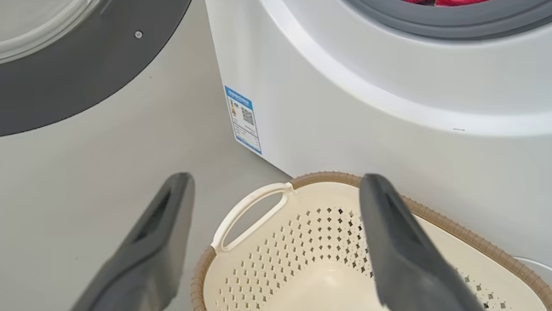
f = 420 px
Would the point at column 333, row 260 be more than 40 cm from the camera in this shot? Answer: yes
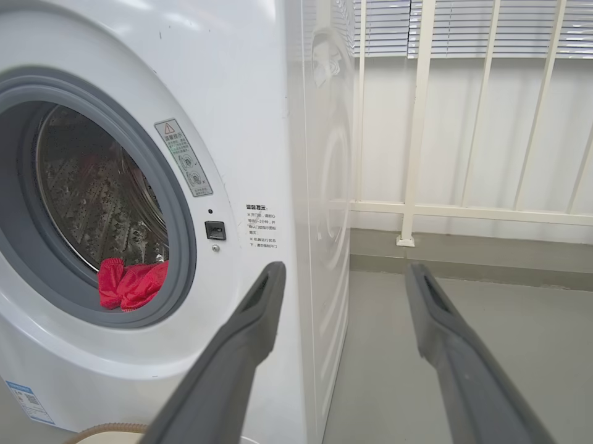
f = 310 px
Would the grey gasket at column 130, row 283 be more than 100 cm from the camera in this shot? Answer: no
